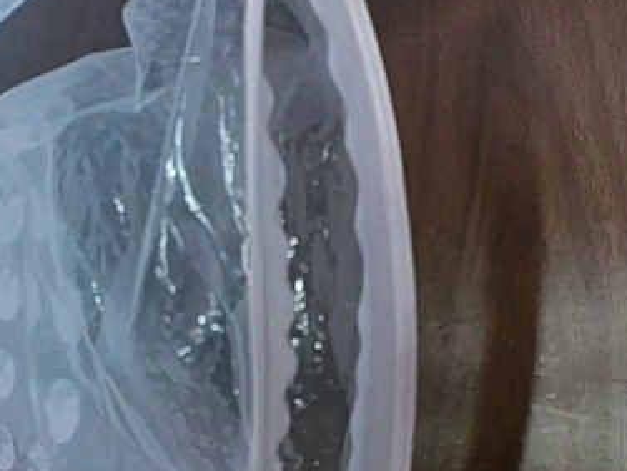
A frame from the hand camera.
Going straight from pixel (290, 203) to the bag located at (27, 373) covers 142 millimeters.
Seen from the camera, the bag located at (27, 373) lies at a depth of 195 millimeters.
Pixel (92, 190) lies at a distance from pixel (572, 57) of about 164 millimeters.
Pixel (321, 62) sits 122 millimeters from the camera.
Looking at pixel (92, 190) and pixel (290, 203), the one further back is pixel (92, 190).
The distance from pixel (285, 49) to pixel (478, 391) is 95 millimeters.
